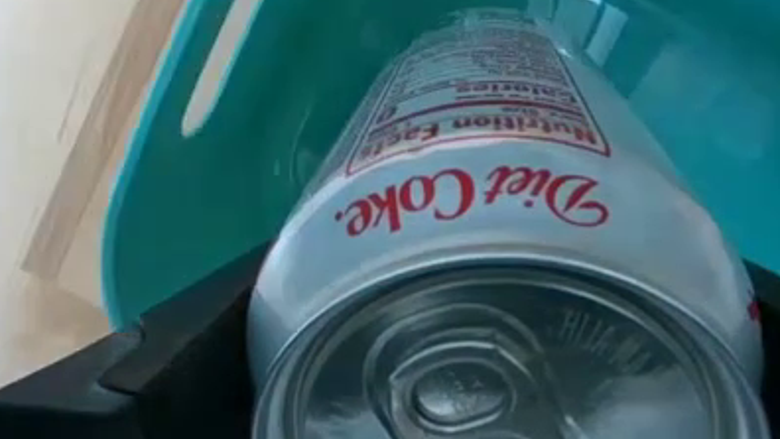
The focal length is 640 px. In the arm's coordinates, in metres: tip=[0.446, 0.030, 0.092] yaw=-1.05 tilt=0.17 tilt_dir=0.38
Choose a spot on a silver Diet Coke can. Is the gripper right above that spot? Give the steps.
Silver Diet Coke can: pixel (513, 292)
Spot straight below the gripper: (487, 269)
Gap right in the image ~ -0.002 m
Gap up in the image ~ 0.014 m (measured in the arm's xy plane; from this camera angle, the point appears below the landing spot)
Image right, in the arm's axes = (cos(yaw), sin(yaw)) = (cos(-1.05), sin(-1.05)) = (0.498, -0.867)
Image up, in the arm's axes = (-sin(yaw), cos(yaw)) = (0.867, 0.498)
Move = gap right * image right + gap up * image up = -0.002 * (0.498, -0.867) + 0.014 * (0.867, 0.498) = (0.011, 0.009) m
New position = tip + move = (0.446, 0.030) + (0.011, 0.009) = (0.457, 0.039) m
Distance to move = sqrt(0.011**2 + 0.009**2) = 0.014 m
Lined up (within 0.02 m)? 0.014 < 0.02, so yes
